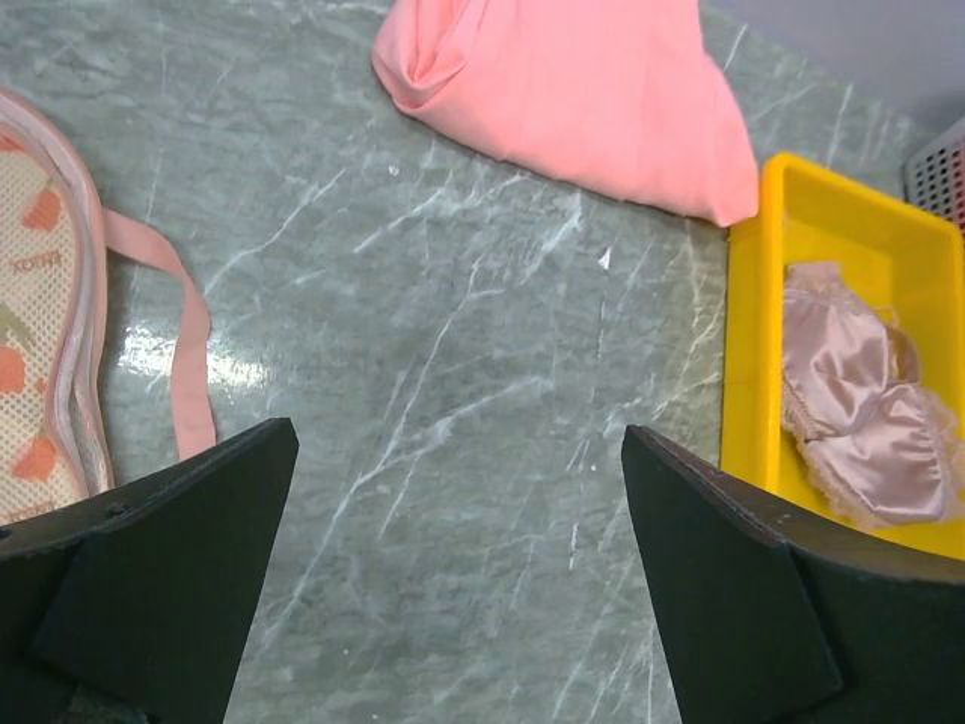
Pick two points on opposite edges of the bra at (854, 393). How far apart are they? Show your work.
Real size: about 24.0 cm
Edges: (790, 267), (920, 520)
Size in pixels = sqrt((920 - 790)^2 + (520 - 267)^2) = 284 px
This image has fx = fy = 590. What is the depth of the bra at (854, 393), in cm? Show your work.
Depth = focal length * real size / size in pixels = 590 * 24.0 / 284 = 49.9 cm
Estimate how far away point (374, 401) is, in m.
0.381
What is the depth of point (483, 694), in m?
0.384
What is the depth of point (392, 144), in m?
0.409
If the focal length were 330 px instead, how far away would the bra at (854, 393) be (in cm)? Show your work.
Depth = focal length * real size / size in pixels = 330 * 24.0 / 284 = 27.9 cm
